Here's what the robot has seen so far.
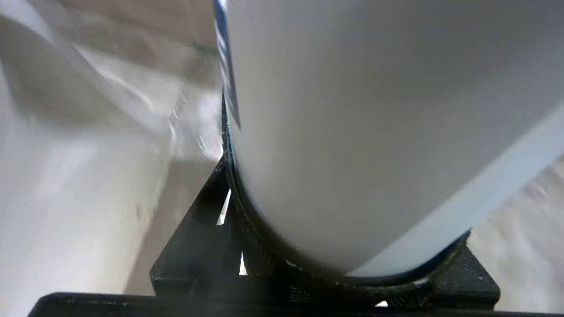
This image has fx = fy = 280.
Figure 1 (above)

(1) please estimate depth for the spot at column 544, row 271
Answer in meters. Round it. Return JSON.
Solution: {"estimate_m": 0.40}
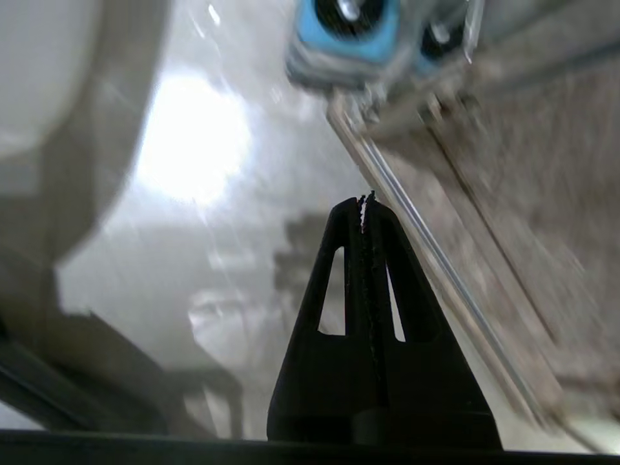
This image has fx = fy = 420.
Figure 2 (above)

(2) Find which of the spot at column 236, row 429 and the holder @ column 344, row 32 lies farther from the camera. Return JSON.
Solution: {"estimate": "spot at column 236, row 429"}
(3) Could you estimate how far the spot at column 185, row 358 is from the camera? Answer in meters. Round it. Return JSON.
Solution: {"estimate_m": 0.62}
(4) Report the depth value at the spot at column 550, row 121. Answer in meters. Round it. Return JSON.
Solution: {"estimate_m": 0.67}
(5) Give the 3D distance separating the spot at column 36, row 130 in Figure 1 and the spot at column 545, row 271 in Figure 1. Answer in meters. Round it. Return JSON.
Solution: {"estimate_m": 0.74}
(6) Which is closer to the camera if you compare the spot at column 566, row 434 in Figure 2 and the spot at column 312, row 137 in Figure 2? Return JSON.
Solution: {"estimate": "spot at column 312, row 137 in Figure 2"}
